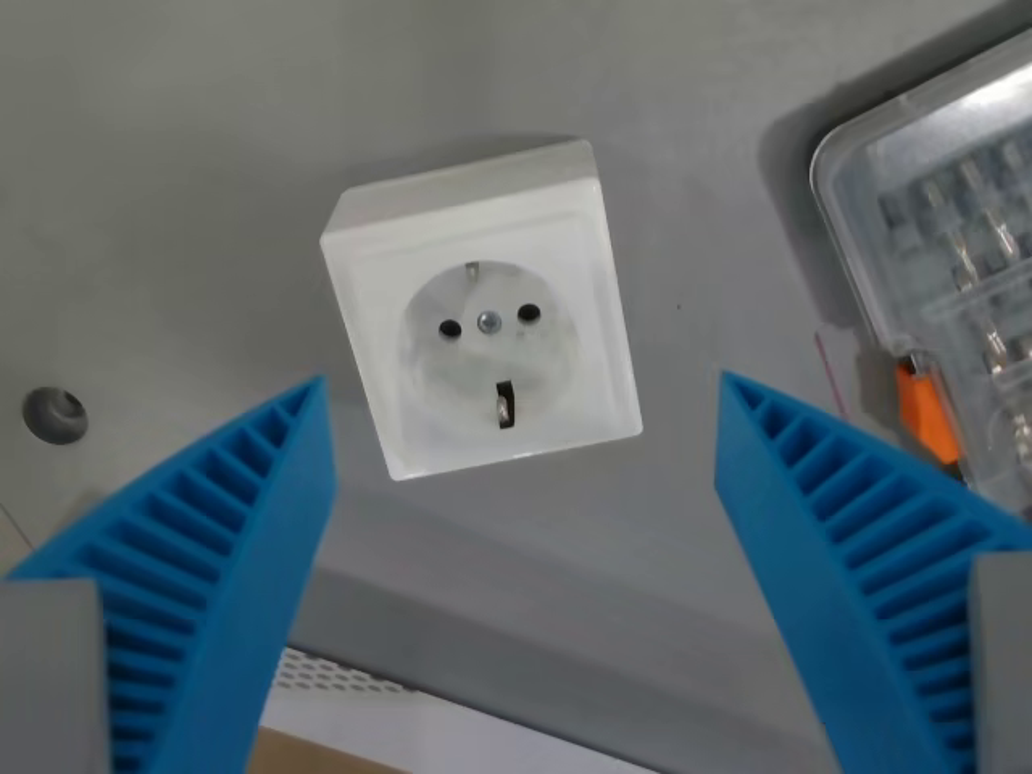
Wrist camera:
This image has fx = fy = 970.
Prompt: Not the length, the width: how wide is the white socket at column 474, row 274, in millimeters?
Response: 59 mm

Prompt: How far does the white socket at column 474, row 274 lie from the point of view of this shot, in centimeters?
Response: 22.1 cm

